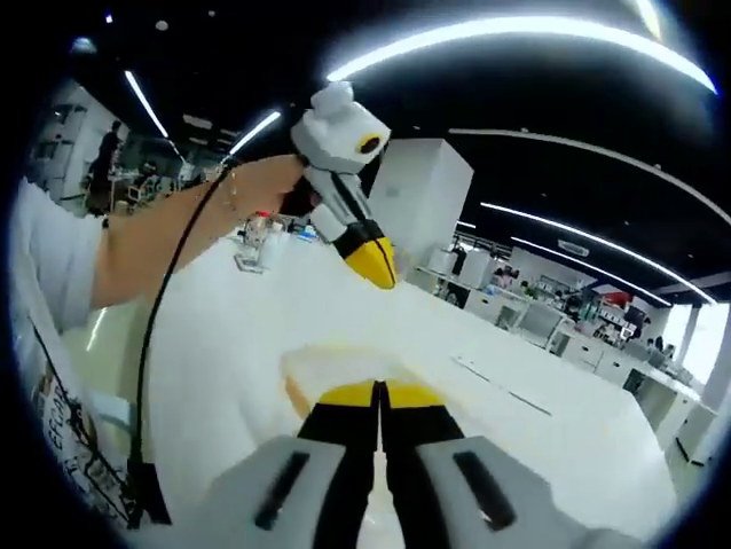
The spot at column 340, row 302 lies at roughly 67.7 cm from the camera.
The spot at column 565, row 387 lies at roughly 46.2 cm from the camera.
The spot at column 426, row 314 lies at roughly 84.3 cm from the camera.
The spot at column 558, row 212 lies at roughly 321.2 cm from the camera.
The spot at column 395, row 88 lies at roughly 225.9 cm from the camera.
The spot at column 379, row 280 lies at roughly 22.5 cm from the camera.
